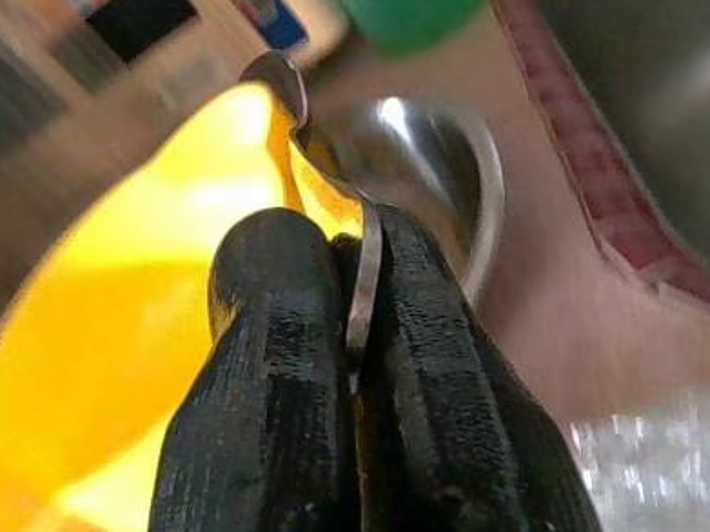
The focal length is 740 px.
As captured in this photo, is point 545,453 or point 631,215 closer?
point 545,453

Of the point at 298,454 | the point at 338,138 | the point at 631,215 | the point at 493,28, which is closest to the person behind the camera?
the point at 298,454

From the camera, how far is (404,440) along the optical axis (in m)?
0.065

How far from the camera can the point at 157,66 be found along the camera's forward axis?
1.032 ft

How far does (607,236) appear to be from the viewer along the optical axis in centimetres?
18.6

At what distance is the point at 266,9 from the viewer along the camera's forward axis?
301 millimetres

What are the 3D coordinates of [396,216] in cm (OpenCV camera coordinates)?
(0.5, -0.6, 9.3)

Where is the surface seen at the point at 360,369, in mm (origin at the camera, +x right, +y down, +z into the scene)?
(0, 11, 77)

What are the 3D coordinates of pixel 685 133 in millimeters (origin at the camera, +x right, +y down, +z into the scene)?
(168, -68, 384)

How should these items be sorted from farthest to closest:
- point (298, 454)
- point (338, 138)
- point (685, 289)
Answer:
1. point (338, 138)
2. point (685, 289)
3. point (298, 454)

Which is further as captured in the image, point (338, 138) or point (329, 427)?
point (338, 138)

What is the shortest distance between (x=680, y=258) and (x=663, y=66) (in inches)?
9.92

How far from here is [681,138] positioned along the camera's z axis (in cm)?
38.2

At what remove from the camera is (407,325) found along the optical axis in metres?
0.073

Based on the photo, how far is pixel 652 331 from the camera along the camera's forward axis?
6.28 inches

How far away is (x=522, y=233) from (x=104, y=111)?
0.201m

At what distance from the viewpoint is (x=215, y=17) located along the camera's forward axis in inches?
11.86

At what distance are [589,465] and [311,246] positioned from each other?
0.072 metres

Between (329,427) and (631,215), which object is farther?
(631,215)

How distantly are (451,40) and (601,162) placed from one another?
11.5cm

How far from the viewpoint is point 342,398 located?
0.066 metres

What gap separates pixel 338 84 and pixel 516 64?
8.8cm
